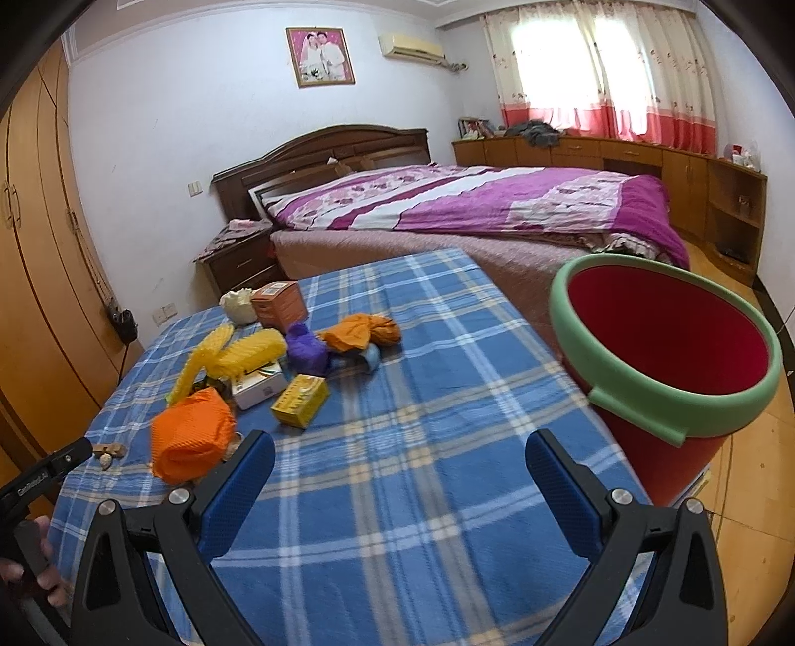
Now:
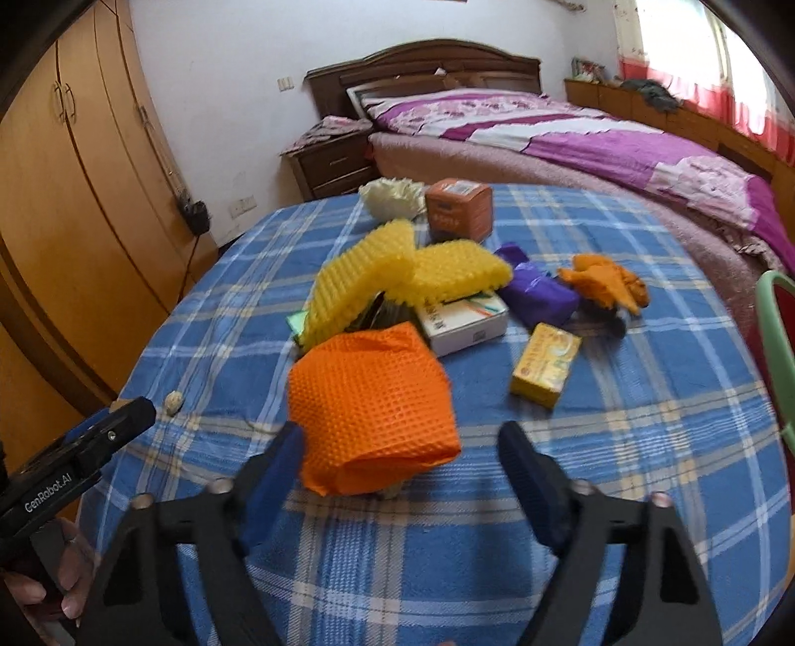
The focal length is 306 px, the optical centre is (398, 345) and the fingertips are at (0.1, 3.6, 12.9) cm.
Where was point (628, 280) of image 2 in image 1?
[375, 325]
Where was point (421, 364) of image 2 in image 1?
[210, 407]
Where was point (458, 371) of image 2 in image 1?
[254, 415]
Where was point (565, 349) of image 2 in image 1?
[309, 386]
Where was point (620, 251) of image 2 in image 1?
[410, 301]
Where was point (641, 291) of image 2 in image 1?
[389, 330]
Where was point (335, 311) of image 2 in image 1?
[180, 386]
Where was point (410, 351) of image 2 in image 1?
[205, 401]
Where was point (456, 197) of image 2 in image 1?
[267, 298]
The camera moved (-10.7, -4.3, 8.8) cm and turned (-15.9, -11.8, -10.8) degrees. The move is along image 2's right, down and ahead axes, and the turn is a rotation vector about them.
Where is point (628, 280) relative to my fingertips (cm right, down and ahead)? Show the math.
In image 1: (375, 325)
Lens distortion: too large to triangulate
Depth ≈ 15.4 cm
Right of the camera ≈ 14.9 cm
Down from the camera ≈ -4.2 cm
Offset = (right, down, depth) - fingertips = (14.9, -4.2, 15.4) - (0.1, 3.6, 12.9) = (14.8, -7.8, 2.5) cm
Between the fingers? no
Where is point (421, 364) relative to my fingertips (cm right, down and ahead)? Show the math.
In image 1: (210, 407)
Lens distortion: too large to triangulate
Depth ≈ 12.8 cm
Right of the camera = (x - centre x) × depth / focal length = (421 - 398) × 12.8 / 306 = 1.0 cm
Down from the camera = (y - centre y) × depth / focal length = (364 - 345) × 12.8 / 306 = 0.8 cm
Offset = (right, down, depth) - fingertips = (1.0, 0.8, 12.8) - (0.1, 3.6, 12.9) = (0.9, -2.8, -0.1) cm
Between the fingers? no
